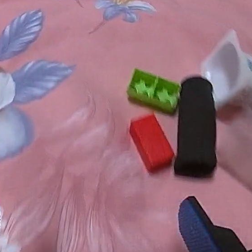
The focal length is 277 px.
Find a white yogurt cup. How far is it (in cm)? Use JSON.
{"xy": [242, 77], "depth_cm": 20.4}
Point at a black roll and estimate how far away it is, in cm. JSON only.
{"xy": [195, 127], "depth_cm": 20.1}
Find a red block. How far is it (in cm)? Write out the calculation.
Position in the image: (150, 142)
Edges: (138, 117), (164, 168)
Size in the image = sqrt((164 - 138)**2 + (168 - 117)**2) = 57 px
Physical size ~ 4.4 cm
Distance = focal length * physical size / size in the image = 277 * 4.4 / 57 = 21.4 cm
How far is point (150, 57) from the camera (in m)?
0.26
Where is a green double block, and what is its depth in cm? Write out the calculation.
Position in the image: (154, 91)
Edges: (148, 108), (159, 76)
Size in the image = sqrt((159 - 148)**2 + (108 - 76)**2) = 34 px
Physical size ~ 2.9 cm
Distance = focal length * physical size / size in the image = 277 * 2.9 / 34 = 23.6 cm
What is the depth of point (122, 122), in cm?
23.0
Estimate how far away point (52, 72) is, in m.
0.25
